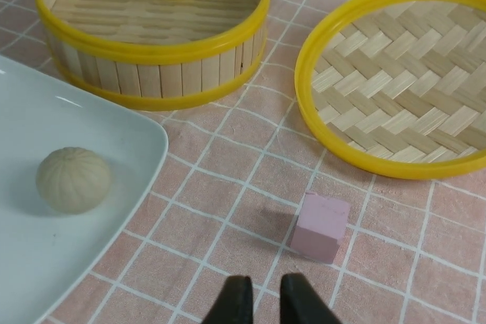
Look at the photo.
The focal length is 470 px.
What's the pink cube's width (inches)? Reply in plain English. Approximately 1.3 inches.
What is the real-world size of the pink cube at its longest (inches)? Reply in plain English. 1.9 inches.
